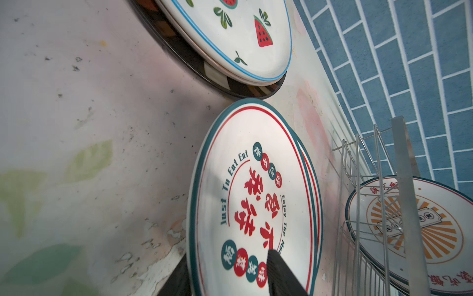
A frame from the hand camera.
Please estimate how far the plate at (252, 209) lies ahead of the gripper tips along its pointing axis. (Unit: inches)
2.4 in
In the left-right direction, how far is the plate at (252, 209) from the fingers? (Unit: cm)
2.2 cm to the right
